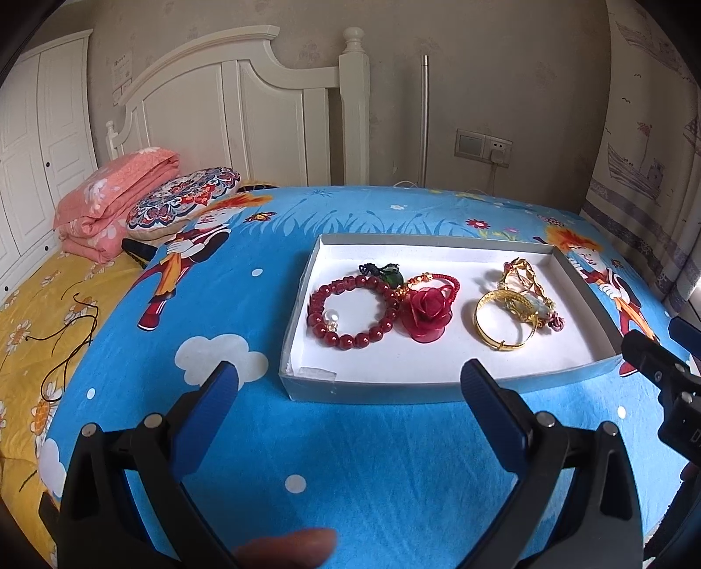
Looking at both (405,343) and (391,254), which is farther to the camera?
(391,254)

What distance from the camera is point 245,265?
0.966 ft

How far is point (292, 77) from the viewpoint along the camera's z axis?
2.050ft

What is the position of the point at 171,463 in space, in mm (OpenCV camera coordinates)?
(-49, 48, 51)

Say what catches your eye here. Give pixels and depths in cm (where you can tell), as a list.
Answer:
- red cord bracelet [438, 280]
- dark cord [54, 337]
- patterned cushion [184, 197]: 55.8 cm
- red bead bracelet [350, 308]
- small green pendant [386, 272]: 25.6 cm
- white headboard [228, 109]: 73.6 cm

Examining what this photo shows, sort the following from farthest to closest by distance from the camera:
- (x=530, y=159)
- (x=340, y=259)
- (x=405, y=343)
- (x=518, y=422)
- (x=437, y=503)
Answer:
1. (x=530, y=159)
2. (x=340, y=259)
3. (x=405, y=343)
4. (x=437, y=503)
5. (x=518, y=422)

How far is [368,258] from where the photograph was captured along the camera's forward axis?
0.914 feet

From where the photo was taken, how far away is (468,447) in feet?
0.450

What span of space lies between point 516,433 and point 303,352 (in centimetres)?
16.0

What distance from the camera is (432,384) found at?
143mm

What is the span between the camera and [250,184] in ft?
2.746

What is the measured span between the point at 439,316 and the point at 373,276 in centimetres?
7.5

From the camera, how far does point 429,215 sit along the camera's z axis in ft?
1.274

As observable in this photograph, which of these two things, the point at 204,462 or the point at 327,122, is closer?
the point at 204,462

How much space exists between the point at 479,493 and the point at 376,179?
85.1 cm

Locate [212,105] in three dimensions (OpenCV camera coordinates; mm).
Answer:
(-507, -675, 732)

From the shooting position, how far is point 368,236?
0.903 feet

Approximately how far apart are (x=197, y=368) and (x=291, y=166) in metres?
0.796
